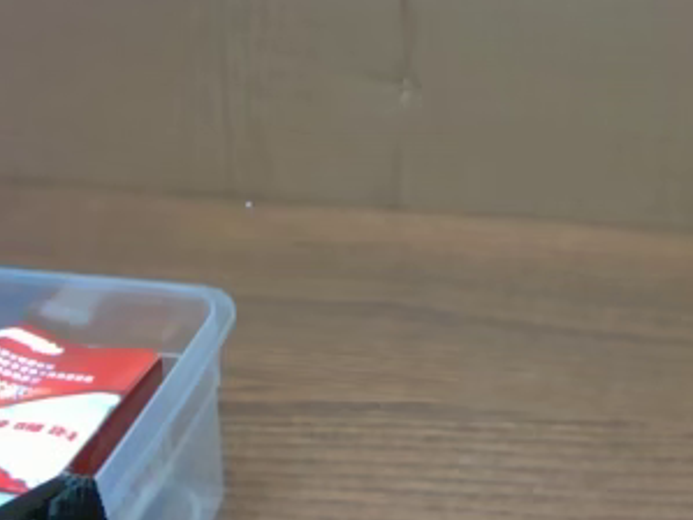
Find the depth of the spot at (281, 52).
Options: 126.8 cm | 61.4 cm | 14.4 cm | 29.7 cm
61.4 cm
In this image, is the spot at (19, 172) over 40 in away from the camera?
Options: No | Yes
No
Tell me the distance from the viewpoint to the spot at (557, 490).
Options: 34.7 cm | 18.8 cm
34.7 cm
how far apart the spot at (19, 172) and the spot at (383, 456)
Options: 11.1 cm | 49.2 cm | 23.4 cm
49.2 cm
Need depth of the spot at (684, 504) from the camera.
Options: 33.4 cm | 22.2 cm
33.4 cm
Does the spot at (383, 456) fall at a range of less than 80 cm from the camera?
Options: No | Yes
Yes
